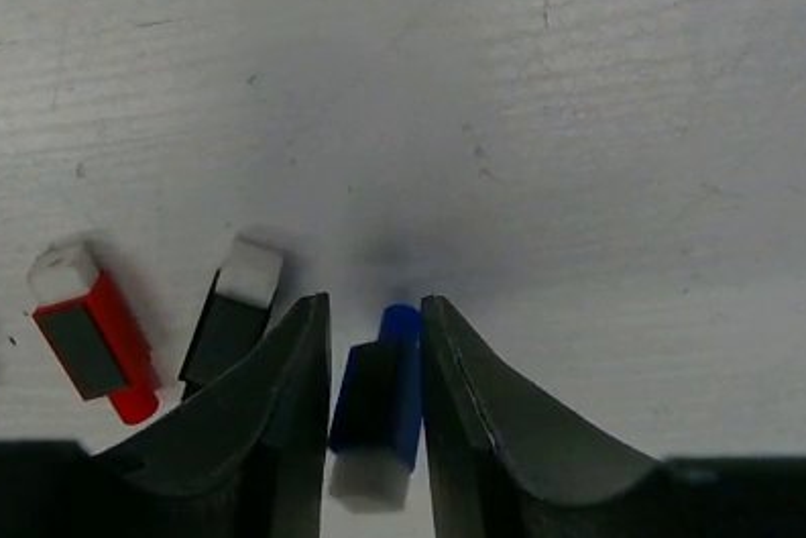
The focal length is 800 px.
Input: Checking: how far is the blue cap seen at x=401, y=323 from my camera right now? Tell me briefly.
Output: Estimated at 161mm.
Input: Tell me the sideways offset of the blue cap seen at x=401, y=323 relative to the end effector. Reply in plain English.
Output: 6mm right to line up with the blue cap seen at x=401, y=323.
